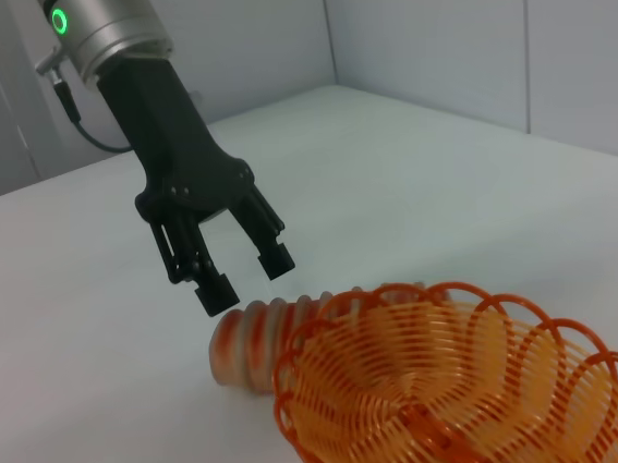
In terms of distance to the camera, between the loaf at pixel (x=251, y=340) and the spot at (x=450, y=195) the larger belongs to the spot at (x=450, y=195).
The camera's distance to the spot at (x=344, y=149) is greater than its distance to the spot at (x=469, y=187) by 6.0 inches.
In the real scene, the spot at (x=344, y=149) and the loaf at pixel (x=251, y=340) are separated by 15.3 inches, point to point.
